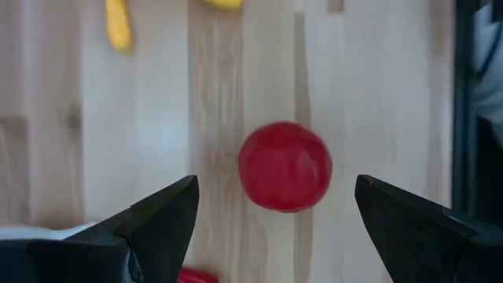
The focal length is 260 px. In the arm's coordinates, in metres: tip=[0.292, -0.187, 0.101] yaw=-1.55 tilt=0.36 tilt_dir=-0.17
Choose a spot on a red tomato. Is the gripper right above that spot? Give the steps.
Red tomato: at (284, 166)
Spot straight below the gripper: (262, 173)
Error right in the image ≈ 0.014 m
Error up in the image ≈ 0.006 m
Image right, in the arm's axes = (cos(yaw), sin(yaw)) = (cos(-1.55), sin(-1.55)) = (0.021, -1.000)
Image up, in the arm's axes = (-sin(yaw), cos(yaw)) = (1.000, 0.021)
Move = error right * image right + error up * image up = 0.014 * (0.021, -1.000) + 0.006 * (1.000, 0.021) = (0.006, -0.014) m
New position = tip + move = (0.292, -0.187) + (0.006, -0.014) = (0.298, -0.201) m
Length of the move = sqrt(0.006^2 + (-0.014)^2) = 0.015 m
Lined up (within 0.02 m)? 0.015 < 0.02, so yes
